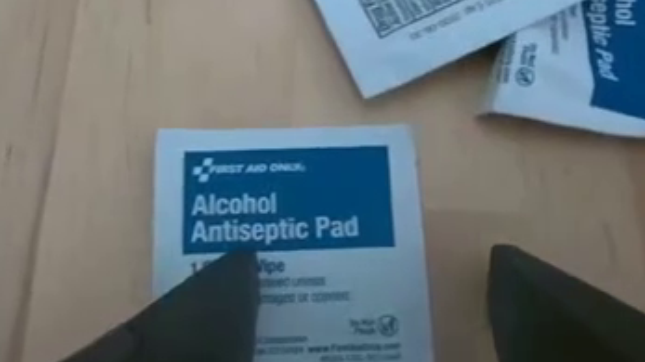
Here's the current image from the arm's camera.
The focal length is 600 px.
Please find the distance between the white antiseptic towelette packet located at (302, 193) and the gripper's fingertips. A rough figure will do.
~0.02 meters
